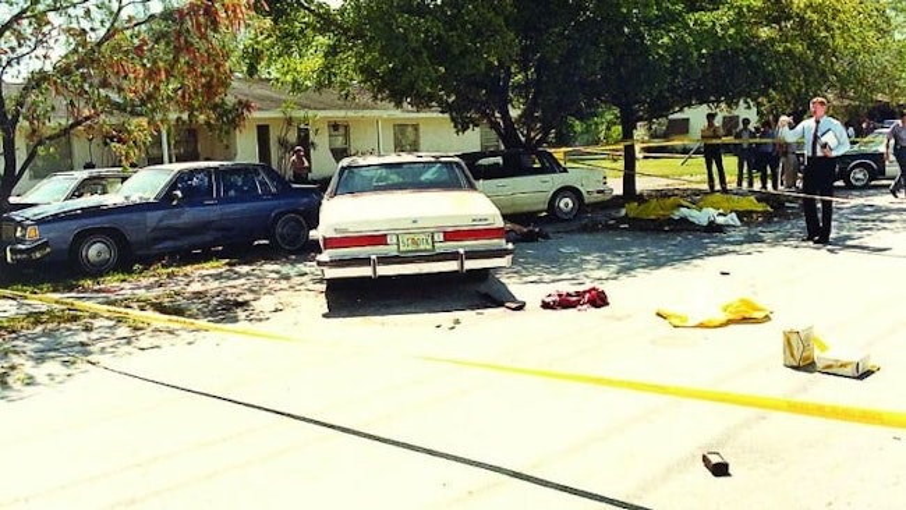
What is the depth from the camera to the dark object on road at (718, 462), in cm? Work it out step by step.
Edges: (705, 452), (727, 476)
True size parallel to the image plane: about 16.0 cm
Apparent size = sqrt((727 - 705)^2 + (476 - 452)^2) = 33 px
Focal length: about 880 px
Depth = focal length * true size / apparent size = 880 * 16.0 / 33 = 426.7 cm
